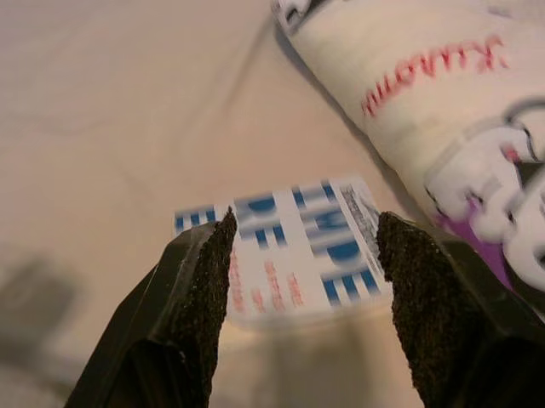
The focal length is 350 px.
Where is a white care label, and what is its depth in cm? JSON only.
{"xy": [305, 263], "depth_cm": 32.3}
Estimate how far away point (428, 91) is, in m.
0.296
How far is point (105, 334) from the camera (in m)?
0.063
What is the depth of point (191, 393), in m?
0.067
